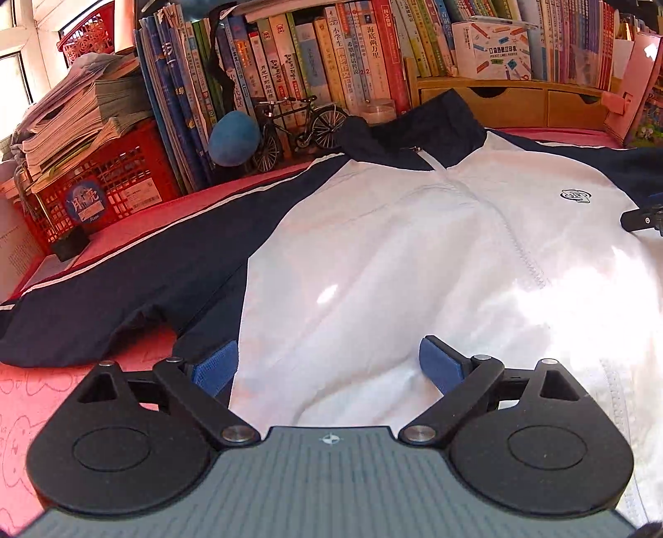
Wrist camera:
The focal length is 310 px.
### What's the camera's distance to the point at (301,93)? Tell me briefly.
The distance from the camera to the point at (301,93) is 39.2 centimeters.

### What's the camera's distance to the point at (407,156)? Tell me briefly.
The distance from the camera to the point at (407,156) is 33.9 centimeters.

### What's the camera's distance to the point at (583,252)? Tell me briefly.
The distance from the camera to the point at (583,252) is 16.3 centimeters.

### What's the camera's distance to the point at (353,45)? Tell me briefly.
The distance from the camera to the point at (353,45) is 35.9 centimeters.

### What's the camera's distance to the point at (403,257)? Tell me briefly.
The distance from the camera to the point at (403,257) is 19.4 centimeters.

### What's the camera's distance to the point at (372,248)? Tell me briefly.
The distance from the camera to the point at (372,248) is 20.8 centimeters.

